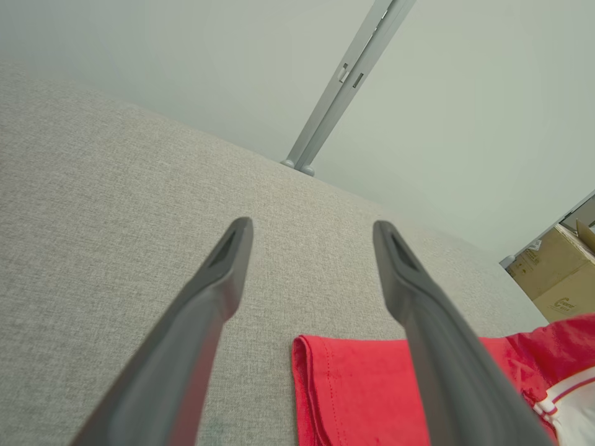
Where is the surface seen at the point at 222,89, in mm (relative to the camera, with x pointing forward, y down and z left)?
(590, -263, 147)

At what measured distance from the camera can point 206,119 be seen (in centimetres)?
62.5

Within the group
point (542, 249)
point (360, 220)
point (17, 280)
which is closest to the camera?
point (17, 280)

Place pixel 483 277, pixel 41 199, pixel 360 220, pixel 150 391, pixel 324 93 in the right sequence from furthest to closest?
1. pixel 324 93
2. pixel 483 277
3. pixel 360 220
4. pixel 41 199
5. pixel 150 391

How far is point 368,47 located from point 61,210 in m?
0.607

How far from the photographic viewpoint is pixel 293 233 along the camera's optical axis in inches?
11.94

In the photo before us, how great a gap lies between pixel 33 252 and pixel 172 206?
96mm

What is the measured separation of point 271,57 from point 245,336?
53.5 centimetres

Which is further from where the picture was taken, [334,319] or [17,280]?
[334,319]

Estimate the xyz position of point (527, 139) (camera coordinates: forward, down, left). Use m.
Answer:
(0.781, -0.223, -0.618)

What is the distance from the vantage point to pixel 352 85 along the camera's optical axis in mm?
643

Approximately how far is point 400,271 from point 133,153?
26.7cm

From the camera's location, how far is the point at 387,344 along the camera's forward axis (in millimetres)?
253

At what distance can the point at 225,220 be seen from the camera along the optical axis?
267mm

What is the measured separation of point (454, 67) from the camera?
0.639 metres

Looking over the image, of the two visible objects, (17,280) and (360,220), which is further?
(360,220)

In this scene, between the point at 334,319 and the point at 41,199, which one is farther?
the point at 334,319

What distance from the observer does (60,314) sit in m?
0.158

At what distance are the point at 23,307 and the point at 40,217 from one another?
0.062 metres

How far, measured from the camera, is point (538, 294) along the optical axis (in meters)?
1.045

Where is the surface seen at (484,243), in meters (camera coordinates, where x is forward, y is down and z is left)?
(1.044, 0.073, -0.656)

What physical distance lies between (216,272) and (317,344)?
5.94 inches

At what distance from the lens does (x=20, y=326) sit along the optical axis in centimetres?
14.6
